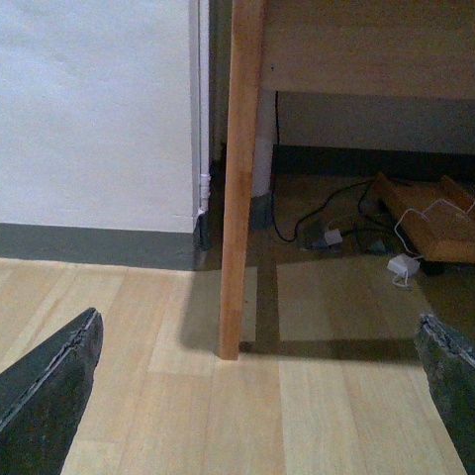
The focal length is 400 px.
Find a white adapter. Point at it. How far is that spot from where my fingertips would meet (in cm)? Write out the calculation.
Where the fingertips would meet: at (257, 326), depth ≈ 10.2 cm
White adapter: at (405, 266), depth ≈ 103.8 cm
Ahead = object depth − fingertip depth = 103.8 − 10.2 = 93.6 cm
Right of the fingertips ≈ 47.1 cm
Down from the fingertips ≈ 4.1 cm
Straight-line distance = √(ahead² + right² + down²) = √(93.6² + 47.1² + 4.1²) = 104.9 cm
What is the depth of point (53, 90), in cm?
77.5
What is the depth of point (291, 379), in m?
0.73
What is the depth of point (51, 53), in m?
0.75
